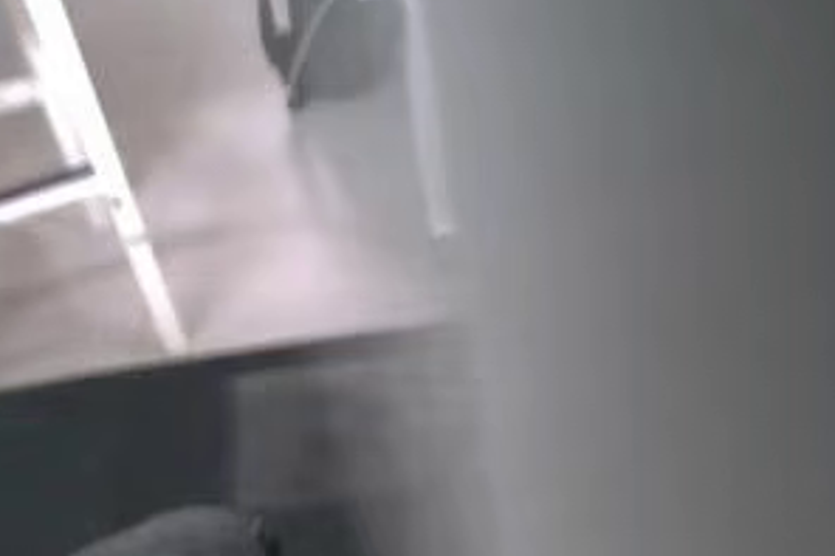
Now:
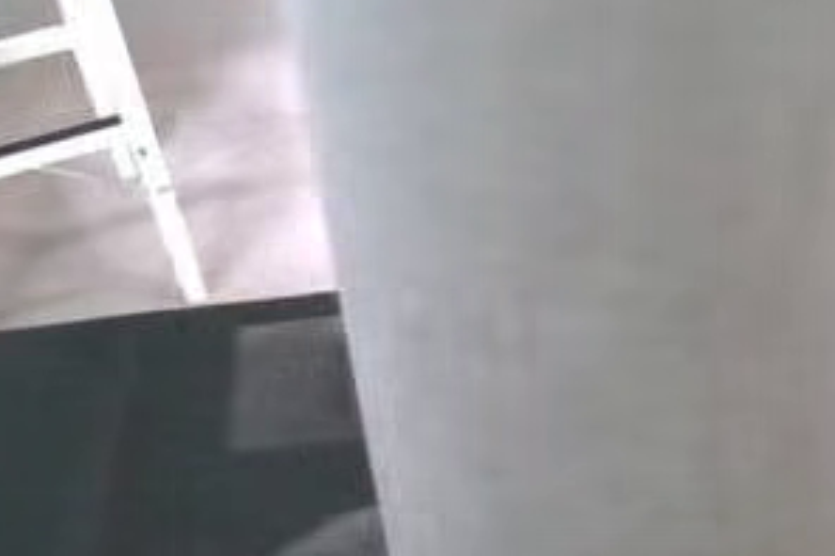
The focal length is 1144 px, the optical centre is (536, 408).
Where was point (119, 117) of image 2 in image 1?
[92, 167]
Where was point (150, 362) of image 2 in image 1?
[142, 421]
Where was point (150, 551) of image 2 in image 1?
out of view
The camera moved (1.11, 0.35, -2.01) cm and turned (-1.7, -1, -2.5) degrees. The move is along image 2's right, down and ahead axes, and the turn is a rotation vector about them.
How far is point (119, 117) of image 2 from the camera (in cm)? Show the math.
Match in image 1: (92, 167)
Lens distortion: small
With the camera's turn undone = (92, 167) rotated by (1.7, 1, 2.5) degrees = (123, 114)
Disparity in x = 123 - 119 = 4 px, too small to triangulate
Estimated depth ≈ 127.4 cm
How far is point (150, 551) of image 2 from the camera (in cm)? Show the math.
Match in image 1: out of view, so can't triangulate
Estimated depth ≈ 30.7 cm
